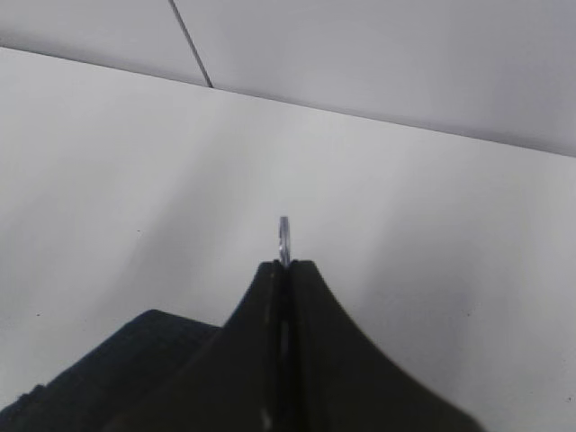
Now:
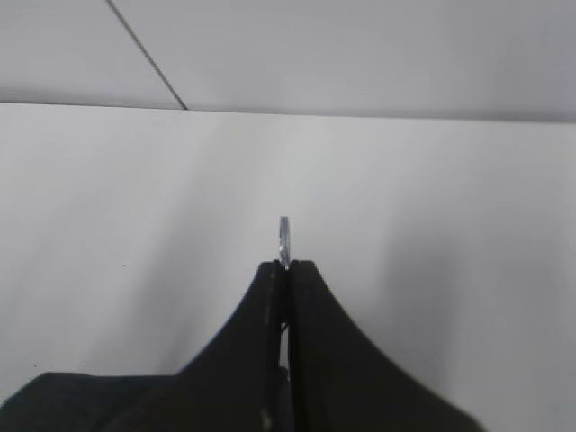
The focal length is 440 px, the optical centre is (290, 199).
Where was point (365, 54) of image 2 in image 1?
[401, 61]
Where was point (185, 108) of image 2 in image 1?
[211, 86]
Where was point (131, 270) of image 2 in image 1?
[140, 235]
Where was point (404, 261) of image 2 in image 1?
[409, 263]
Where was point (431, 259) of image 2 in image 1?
[435, 265]
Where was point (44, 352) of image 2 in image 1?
[44, 303]
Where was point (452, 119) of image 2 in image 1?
[469, 135]
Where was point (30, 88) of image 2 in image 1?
[53, 40]
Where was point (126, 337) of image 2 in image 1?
[129, 298]
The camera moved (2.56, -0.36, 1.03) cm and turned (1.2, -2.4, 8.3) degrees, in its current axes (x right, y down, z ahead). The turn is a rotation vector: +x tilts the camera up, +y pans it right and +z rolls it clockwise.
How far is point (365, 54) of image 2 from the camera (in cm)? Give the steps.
Match in image 1: (401, 61)
Lens distortion: small
Corrected for the turn = (401, 61) rotated by (-1.2, 2.4, -8.3) degrees = (399, 54)
Shift in x = 399 - 365 = 34 px
Pixels from centre = 399 - 290 = 109 px
Depth = (focal length * move right - pixels from centre * move ahead) / shift = (440 * 2.56 - 109 * 1.03) / 34 = (1126.4 - 112.27) / 34 = 1014.13 / 34 = 29.8 cm
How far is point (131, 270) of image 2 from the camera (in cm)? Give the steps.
Match in image 1: (140, 235)
Lens distortion: small
Corrected for the turn = (140, 235) rotated by (-1.2, 2.4, -8.3) degrees = (167, 263)
Shift in x = 167 - 131 = 36 px
Pixels from centre = 167 - 290 = -123 px
Depth = (focal length * move right - pixels from centre * move ahead) / shift = (440 * 2.56 - (-123) * 1.03) / 36 = (1126.4 - (-126.69)) / 36 = 1253.09 / 36 = 34.8 cm
